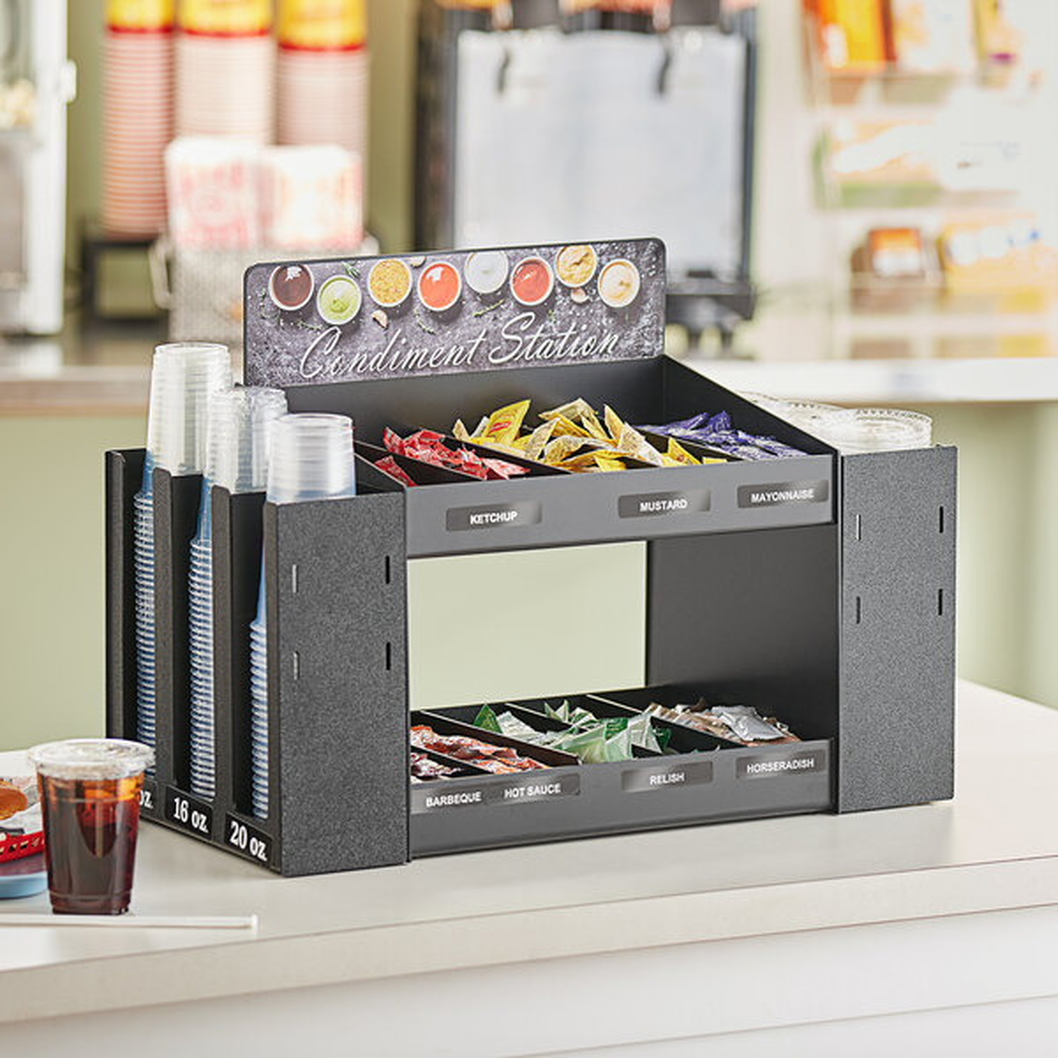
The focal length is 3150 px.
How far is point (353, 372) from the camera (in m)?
2.74
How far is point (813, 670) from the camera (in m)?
2.76
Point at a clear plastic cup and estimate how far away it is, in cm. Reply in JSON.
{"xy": [90, 820], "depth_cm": 242.4}
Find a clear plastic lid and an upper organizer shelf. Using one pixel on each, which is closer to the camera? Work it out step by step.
Clear plastic lid: at (90, 759), depth: about 242.9 cm
Upper organizer shelf: at (515, 362), depth: about 281.8 cm
Comparison: 242.9 < 281.8
Answer: clear plastic lid
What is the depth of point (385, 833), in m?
2.56
